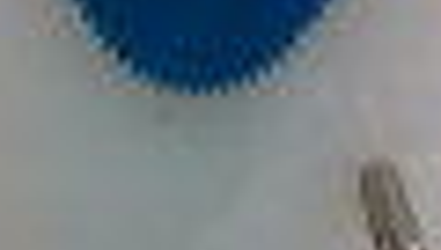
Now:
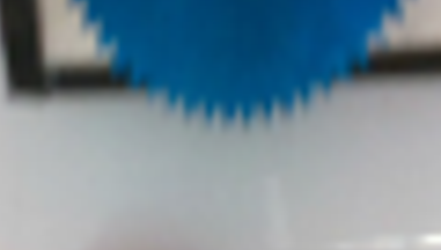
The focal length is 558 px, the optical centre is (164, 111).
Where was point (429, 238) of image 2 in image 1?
out of view
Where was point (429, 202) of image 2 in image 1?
out of view
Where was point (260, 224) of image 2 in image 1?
out of view
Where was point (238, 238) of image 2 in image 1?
out of view
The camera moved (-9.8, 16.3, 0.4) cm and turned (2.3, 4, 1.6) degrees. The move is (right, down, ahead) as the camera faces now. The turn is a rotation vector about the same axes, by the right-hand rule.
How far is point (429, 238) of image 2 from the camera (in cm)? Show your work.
Match in image 1: out of view, so can't triangulate
Depth by eye ≈ 32.9 cm
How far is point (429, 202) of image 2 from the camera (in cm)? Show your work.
Match in image 1: out of view, so can't triangulate
Depth by eye ≈ 32.1 cm
